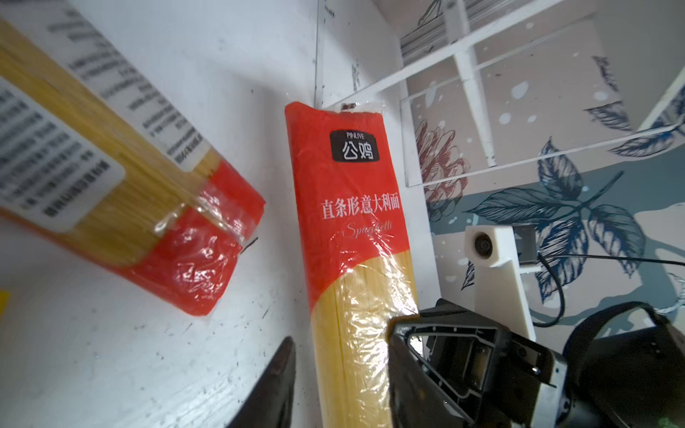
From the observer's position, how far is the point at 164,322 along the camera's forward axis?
13.9 centimetres

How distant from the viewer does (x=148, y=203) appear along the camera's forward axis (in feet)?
0.40

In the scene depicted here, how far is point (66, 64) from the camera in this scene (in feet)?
0.34

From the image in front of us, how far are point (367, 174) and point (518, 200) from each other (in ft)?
1.77

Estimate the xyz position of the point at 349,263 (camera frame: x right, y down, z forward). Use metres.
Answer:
(0.006, 0.035, 0.167)

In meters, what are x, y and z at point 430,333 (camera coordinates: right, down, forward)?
(0.065, 0.085, 0.175)

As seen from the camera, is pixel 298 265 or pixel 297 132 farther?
pixel 298 265

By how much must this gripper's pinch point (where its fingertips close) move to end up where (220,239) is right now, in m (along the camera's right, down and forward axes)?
(-0.073, -0.034, 0.053)

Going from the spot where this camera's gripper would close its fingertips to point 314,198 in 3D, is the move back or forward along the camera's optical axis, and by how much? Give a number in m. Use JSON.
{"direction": "forward", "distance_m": 0.074}

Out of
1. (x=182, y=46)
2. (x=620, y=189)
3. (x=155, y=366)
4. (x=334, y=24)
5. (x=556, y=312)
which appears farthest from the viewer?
(x=556, y=312)

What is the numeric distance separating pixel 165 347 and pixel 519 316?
0.25 metres

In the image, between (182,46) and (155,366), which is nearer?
(155,366)

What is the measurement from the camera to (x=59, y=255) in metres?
0.11

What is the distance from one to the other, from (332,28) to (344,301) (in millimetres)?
364

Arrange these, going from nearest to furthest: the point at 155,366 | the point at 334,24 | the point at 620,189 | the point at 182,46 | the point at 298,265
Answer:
the point at 155,366, the point at 182,46, the point at 298,265, the point at 334,24, the point at 620,189

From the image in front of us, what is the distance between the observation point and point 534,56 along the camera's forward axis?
53.4 cm

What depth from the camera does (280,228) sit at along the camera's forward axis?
8.62 inches

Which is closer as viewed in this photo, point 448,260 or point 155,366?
point 155,366

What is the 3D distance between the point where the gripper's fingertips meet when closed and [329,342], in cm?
7.3

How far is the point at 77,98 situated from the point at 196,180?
2.17 inches

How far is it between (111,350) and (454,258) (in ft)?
2.20

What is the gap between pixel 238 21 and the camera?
0.22 meters

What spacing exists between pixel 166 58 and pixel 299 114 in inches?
3.70

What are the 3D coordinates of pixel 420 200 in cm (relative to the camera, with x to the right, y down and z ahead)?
(19.0, -1.9, 57.6)

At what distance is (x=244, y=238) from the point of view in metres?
0.16

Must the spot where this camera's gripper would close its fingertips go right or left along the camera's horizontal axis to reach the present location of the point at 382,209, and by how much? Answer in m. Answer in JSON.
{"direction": "right", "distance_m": 0.033}

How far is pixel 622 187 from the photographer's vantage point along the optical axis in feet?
1.50
